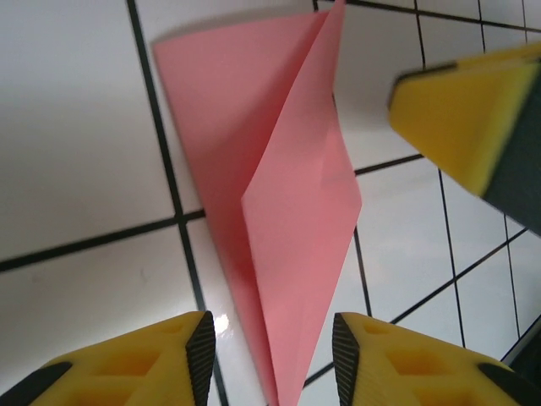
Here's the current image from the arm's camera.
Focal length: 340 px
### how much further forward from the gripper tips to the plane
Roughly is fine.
approx. 3 inches

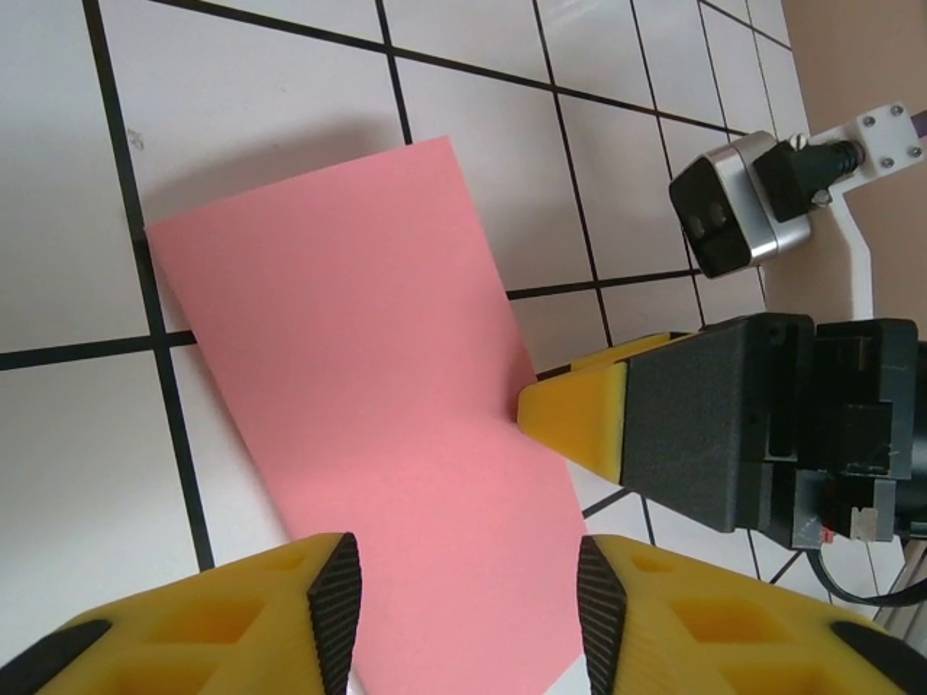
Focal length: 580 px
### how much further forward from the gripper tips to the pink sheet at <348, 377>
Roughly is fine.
approx. 3 inches

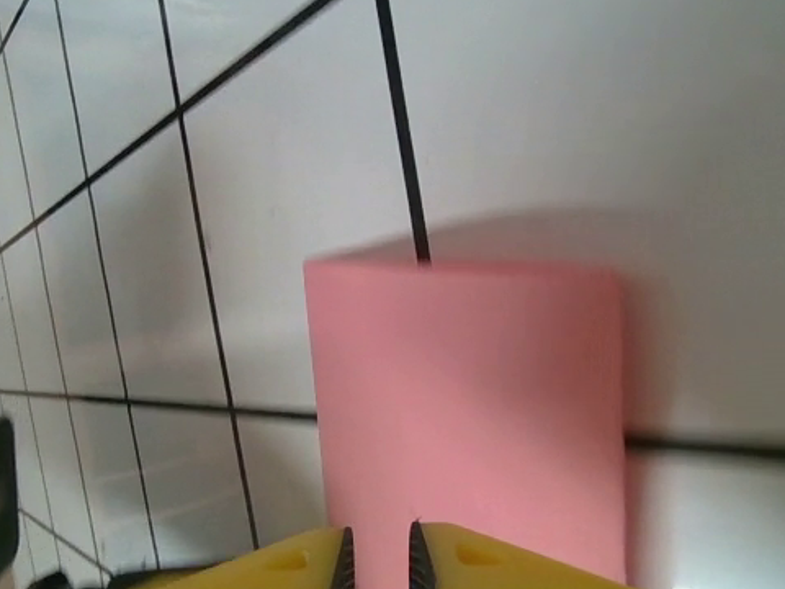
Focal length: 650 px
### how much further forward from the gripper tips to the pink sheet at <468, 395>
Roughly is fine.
approx. 2 inches

